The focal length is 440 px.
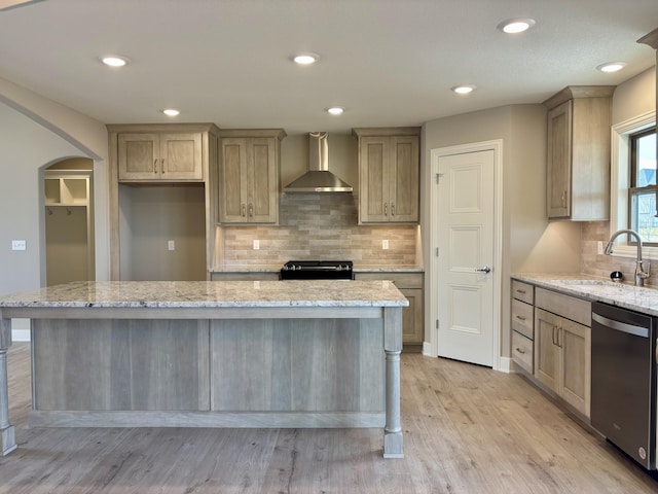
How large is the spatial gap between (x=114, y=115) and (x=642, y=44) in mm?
4263

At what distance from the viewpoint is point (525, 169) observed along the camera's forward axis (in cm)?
391

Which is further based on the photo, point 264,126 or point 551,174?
point 264,126

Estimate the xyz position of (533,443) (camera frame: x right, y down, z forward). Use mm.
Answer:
(1231, 1182, 2629)

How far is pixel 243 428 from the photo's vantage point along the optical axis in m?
2.82

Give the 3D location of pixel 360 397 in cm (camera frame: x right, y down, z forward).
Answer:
(20, 96, 279)

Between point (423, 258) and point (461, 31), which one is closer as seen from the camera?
point (461, 31)

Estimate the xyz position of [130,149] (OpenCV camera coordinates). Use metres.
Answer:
(-2.11, -1.03, 4.62)

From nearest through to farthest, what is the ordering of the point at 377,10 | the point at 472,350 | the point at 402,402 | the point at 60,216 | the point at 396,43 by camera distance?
the point at 377,10 → the point at 396,43 → the point at 402,402 → the point at 472,350 → the point at 60,216

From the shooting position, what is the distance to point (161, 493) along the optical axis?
6.97ft

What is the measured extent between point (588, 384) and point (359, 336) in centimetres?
144

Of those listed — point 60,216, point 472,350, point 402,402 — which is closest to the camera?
point 402,402

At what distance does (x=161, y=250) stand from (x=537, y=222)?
403 cm

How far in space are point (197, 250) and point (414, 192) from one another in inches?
102

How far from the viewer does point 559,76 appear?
315cm

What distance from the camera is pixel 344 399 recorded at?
2793 millimetres

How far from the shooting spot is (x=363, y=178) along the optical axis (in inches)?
188

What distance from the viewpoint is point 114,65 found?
289 centimetres

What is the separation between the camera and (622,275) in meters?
3.24

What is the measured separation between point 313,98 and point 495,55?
4.94 feet

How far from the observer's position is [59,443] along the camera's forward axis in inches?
104

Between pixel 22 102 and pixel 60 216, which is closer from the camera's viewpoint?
pixel 22 102

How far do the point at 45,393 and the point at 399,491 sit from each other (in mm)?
2301
